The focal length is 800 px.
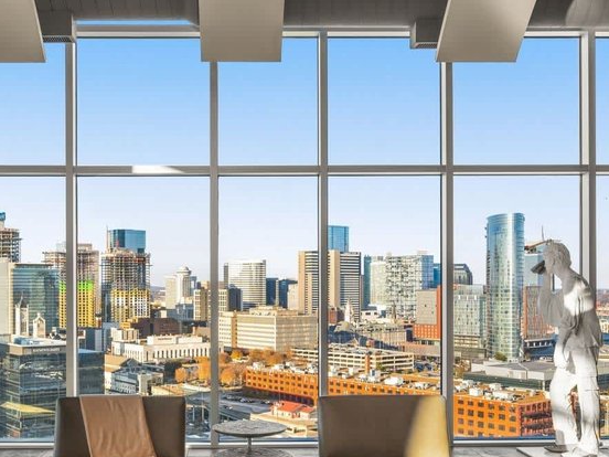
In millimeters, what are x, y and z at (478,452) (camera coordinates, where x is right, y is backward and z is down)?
(1651, -7615, 2143)

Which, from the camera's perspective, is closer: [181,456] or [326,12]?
[181,456]

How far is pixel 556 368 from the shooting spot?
24.3ft

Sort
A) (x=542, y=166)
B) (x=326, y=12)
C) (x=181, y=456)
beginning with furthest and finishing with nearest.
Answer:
(x=542, y=166)
(x=326, y=12)
(x=181, y=456)

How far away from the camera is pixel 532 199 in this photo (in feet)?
26.6

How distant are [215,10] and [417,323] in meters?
3.58

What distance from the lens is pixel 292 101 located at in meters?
7.99

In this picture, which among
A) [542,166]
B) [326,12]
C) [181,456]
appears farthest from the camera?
[542,166]

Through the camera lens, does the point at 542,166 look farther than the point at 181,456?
Yes

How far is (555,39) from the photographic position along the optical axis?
27.2 feet

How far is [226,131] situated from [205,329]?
196cm

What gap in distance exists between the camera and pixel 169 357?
25.7 ft

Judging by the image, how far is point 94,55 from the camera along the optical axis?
25.8 ft

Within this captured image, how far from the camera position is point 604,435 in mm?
8072

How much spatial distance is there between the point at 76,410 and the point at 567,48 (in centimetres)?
596

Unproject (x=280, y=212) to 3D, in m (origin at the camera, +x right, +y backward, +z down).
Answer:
(-0.25, -7.93, -0.15)

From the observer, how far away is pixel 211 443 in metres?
7.41

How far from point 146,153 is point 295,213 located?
1.58 metres

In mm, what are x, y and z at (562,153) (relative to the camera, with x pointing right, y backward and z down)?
(2526, -8183, -717)

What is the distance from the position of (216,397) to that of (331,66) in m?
3.46

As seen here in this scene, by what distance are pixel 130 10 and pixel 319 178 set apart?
237 cm

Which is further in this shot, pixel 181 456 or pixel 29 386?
pixel 29 386

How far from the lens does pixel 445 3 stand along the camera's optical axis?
271 inches
